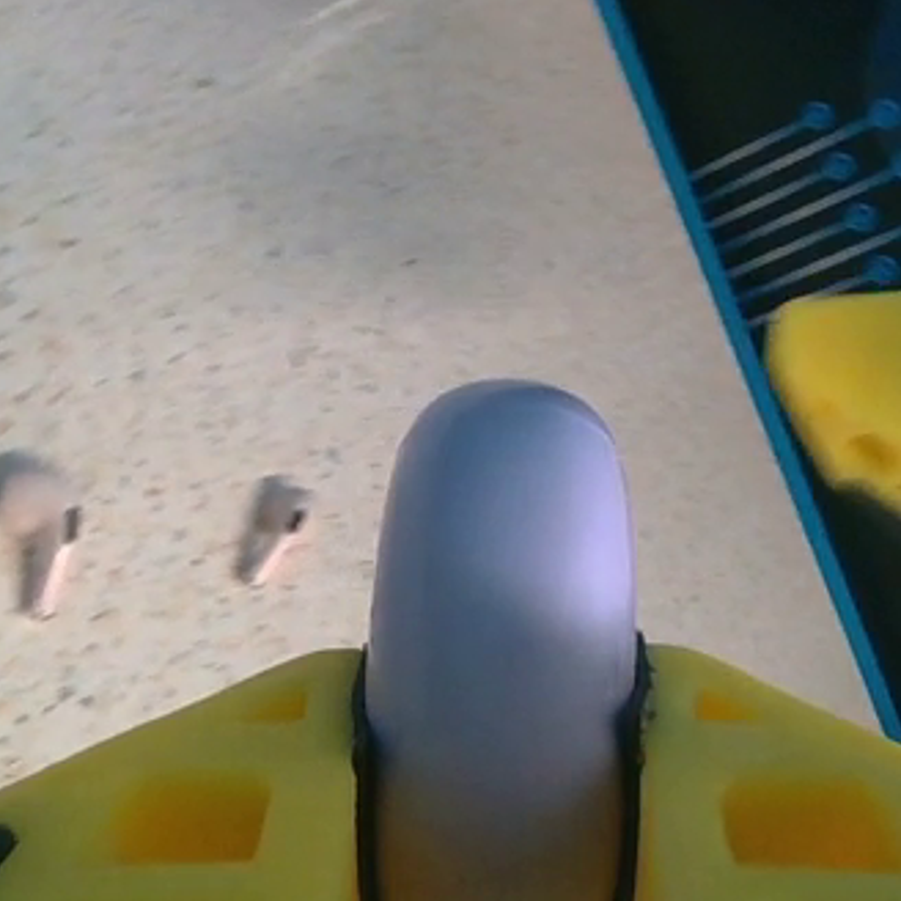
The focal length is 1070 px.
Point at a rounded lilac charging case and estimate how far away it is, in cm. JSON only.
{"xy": [498, 627], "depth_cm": 7.4}
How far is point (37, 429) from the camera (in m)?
0.252
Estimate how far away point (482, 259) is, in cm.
45.4
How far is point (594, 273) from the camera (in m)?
0.543
